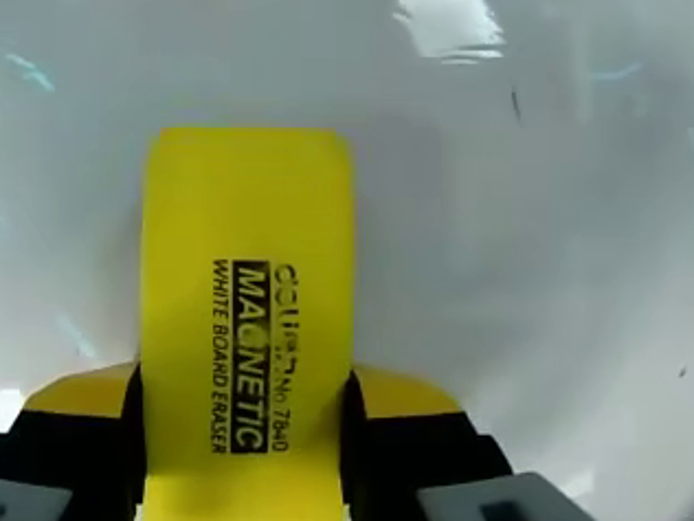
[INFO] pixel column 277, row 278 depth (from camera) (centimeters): 9.6
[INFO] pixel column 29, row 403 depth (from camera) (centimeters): 7.2
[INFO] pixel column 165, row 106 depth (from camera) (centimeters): 12.6
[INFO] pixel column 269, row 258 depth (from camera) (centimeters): 9.5
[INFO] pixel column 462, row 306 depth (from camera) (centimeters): 14.2
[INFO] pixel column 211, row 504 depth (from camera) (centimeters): 9.3
